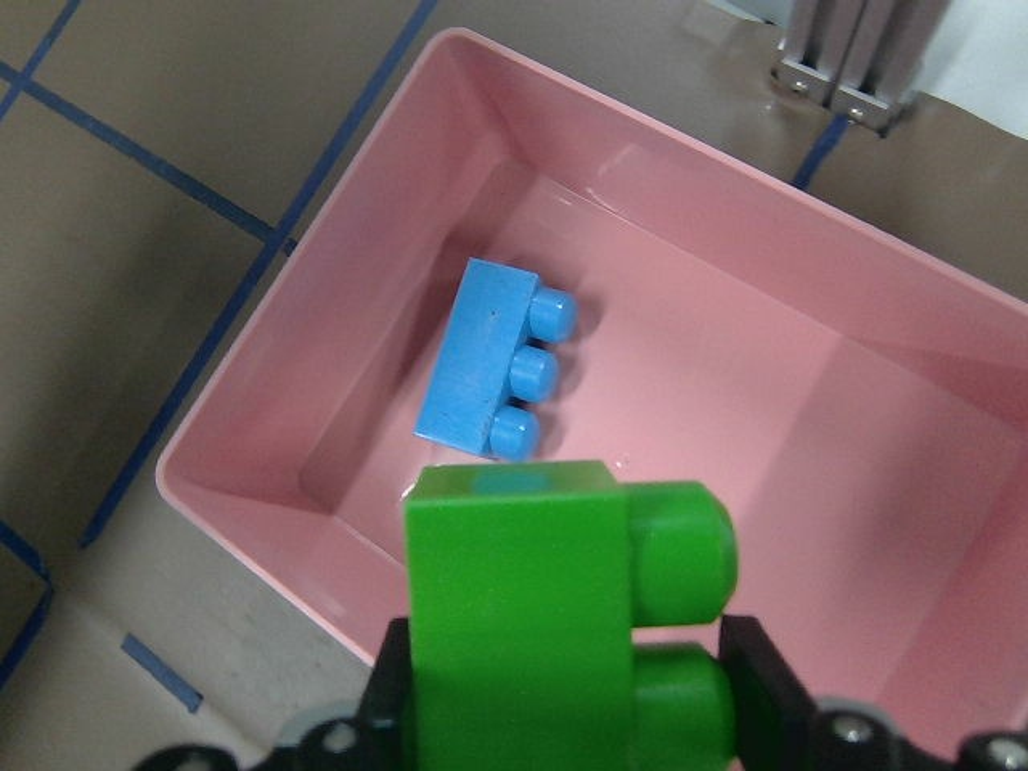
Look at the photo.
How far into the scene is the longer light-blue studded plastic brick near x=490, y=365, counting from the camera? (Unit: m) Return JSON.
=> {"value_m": 0.368}
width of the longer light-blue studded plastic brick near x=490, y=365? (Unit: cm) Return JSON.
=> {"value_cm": 6.0}
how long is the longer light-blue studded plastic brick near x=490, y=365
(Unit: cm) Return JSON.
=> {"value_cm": 9.3}
